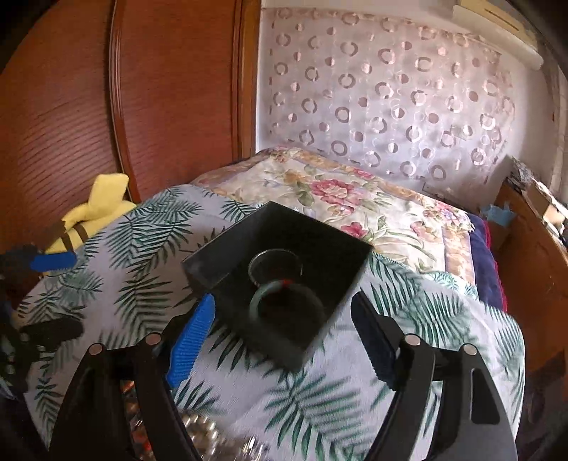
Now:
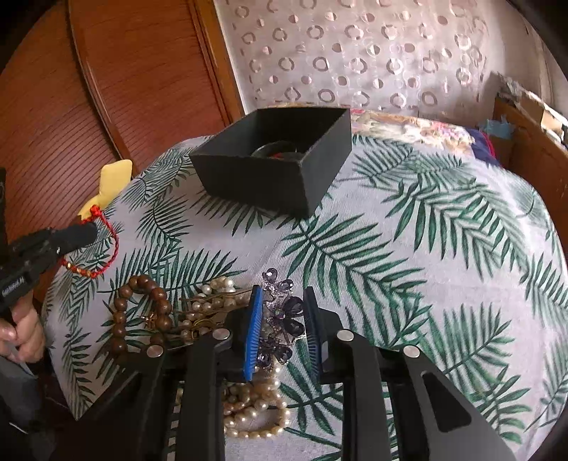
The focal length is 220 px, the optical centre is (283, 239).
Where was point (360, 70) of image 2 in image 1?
[379, 129]
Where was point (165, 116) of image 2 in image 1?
[176, 131]
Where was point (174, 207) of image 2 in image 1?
[158, 295]
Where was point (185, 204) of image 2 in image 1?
[169, 296]
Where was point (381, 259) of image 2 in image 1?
[352, 427]
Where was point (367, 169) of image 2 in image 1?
hidden
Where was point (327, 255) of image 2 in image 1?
[305, 418]
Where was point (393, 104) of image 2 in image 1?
[402, 171]
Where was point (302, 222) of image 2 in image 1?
[289, 375]
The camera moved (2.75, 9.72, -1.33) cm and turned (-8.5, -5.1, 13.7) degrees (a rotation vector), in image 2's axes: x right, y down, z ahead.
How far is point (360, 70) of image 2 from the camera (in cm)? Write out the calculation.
Same point in image 1: (379, 129)
Lens distortion: too large to triangulate
Depth ~ 132.7 cm
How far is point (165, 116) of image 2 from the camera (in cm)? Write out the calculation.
Same point in image 1: (176, 131)
Lens distortion: too large to triangulate
Depth ~ 82.2 cm
